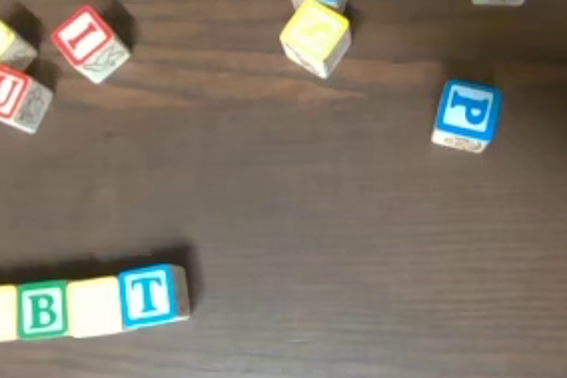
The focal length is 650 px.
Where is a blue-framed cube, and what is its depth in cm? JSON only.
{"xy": [466, 127], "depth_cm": 34.4}
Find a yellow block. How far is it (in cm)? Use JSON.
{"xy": [92, 293], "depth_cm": 35.6}
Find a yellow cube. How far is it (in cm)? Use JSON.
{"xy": [314, 37], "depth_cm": 36.9}
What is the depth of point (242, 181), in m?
0.388
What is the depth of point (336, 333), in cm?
36.1
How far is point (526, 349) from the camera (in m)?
0.344
